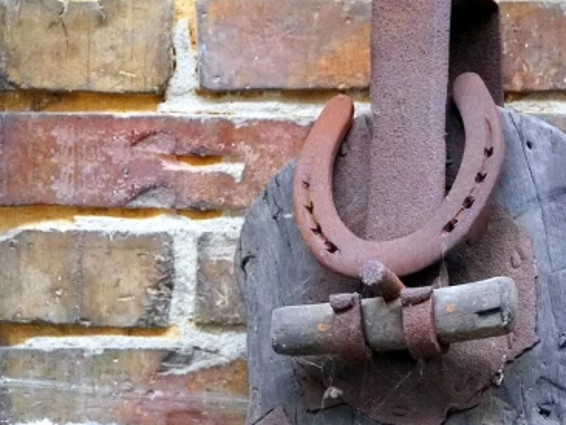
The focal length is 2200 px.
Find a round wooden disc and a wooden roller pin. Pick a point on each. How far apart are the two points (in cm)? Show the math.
Round wooden disc: at (526, 393), depth ≈ 114.2 cm
Wooden roller pin: at (387, 319), depth ≈ 111.9 cm
Offset in the image plane ≈ 8.2 cm
Depth offset = 114.2 − 111.9 = 2.3 cm
Distance = √(offset in the image plane² + depth offset²) = √(8.2² + 2.3²) = 8.5 cm
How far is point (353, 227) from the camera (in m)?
1.188
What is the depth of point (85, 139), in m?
1.350
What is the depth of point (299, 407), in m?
1.173
